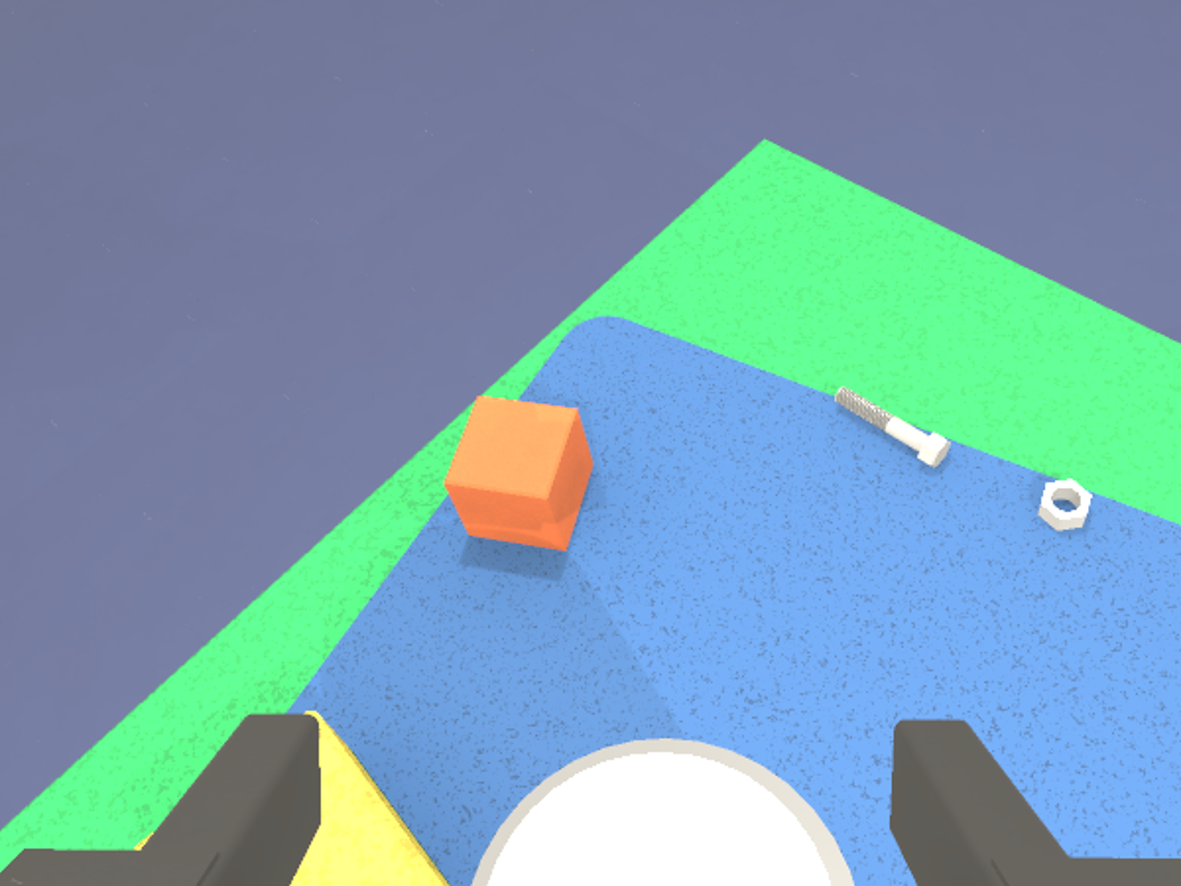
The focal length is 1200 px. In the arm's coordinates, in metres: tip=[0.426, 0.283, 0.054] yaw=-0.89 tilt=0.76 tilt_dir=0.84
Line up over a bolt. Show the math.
Bolt: pixel (896, 428)
Spot straight below the gripper: (639, 844)
Offset right in the image ~ 0.067 m
Offset up in the image ~ 0.157 m
Image right, in the arm's axes = (cos(yaw), sin(yaw)) = (cos(-0.89), sin(-0.89)) = (0.629, -0.777)
Image up, in the arm's axes = (-sin(yaw), cos(yaw)) = (0.777, 0.629)
Move = offset right * image right + offset up * image up = 0.067 * (0.629, -0.777) + 0.157 * (0.777, 0.629) = (0.164, 0.047) m
Goal = tip + move = (0.426, 0.283) + (0.164, 0.047) = (0.590, 0.330) m
Length of the move = sqrt(0.164**2 + 0.047**2) = 0.171 m
Lined up to begin with (within 0.02 m)? 0.171 >= 0.02, so no
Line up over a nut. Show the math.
Nut: pixel (1069, 495)
Spot straight below the gripper: (639, 844)
Offset right in the image ~ 0.115 m
Offset up in the image ~ 0.131 m
Image right, in the arm's axes = (cos(yaw), sin(yaw)) = (cos(-0.89), sin(-0.89)) = (0.629, -0.777)
Image up, in the arm's axes = (-sin(yaw), cos(yaw)) = (0.777, 0.629)
Move = offset right * image right + offset up * image up = 0.115 * (0.629, -0.777) + 0.131 * (0.777, 0.629) = (0.174, -0.007) m
Goal = tip + move = (0.426, 0.283) + (0.174, -0.007) = (0.600, 0.276) m
Length of the move = sqrt(0.174**2 + (-0.007)**2) = 0.174 m
Lined up to begin with (within 0.02 m)? 0.174 >= 0.02, so no
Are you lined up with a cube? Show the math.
Cube: pixel (520, 473)
Spot straight below the gripper: (639, 844)
Offset right in the image ~ -0.046 m
Offset up in the image ~ 0.134 m
Image right, in the arm's axes = (cos(yaw), sin(yaw)) = (cos(-0.89), sin(-0.89)) = (0.629, -0.777)
Image up, in the arm's axes = (-sin(yaw), cos(yaw)) = (0.777, 0.629)
Move = offset right * image right + offset up * image up = -0.046 * (0.629, -0.777) + 0.134 * (0.777, 0.629) = (0.075, 0.120) m
Goal = tip + move = (0.426, 0.283) + (0.075, 0.120) = (0.501, 0.403) m
Length of the move = sqrt(0.075**2 + 0.120**2) = 0.142 m
Lined up (within 0.02 m)? 0.142 >= 0.02, so no
